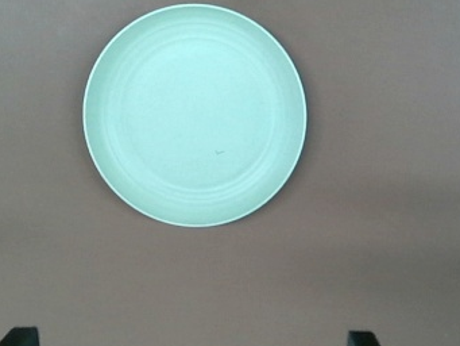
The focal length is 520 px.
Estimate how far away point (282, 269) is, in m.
0.57
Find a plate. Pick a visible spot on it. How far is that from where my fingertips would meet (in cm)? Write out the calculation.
Where the fingertips would meet: pixel (198, 342), depth ≈ 16.4 cm
Plate: pixel (194, 110), depth ≈ 54.5 cm
Forward = object depth − fingertip depth = 54.5 − 16.4 = 38.1 cm
Right of the fingertips ≈ -2.9 cm
Down from the fingertips ≈ -10.3 cm
Distance = √(forward² + right² + down²) = √(38.1² + (-2.9)² + (-10.3)²) = 39.6 cm
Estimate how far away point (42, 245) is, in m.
0.58
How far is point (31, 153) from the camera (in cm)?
56.2
